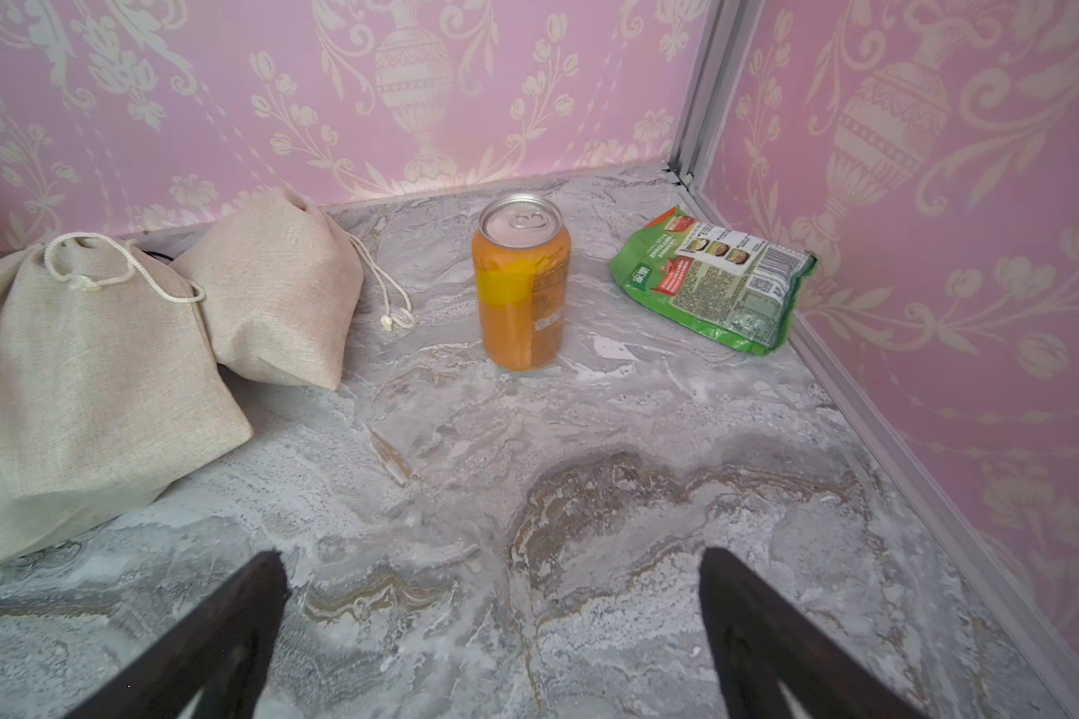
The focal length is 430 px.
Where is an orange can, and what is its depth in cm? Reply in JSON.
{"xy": [520, 243], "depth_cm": 25.5}
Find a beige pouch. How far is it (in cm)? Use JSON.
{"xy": [276, 267], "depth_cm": 33.5}
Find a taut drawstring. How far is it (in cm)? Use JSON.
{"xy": [81, 282], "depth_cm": 28.8}
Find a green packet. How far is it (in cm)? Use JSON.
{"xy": [714, 277], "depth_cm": 35.7}
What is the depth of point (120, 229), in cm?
52.3
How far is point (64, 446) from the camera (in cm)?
24.2
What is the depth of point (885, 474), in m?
0.269
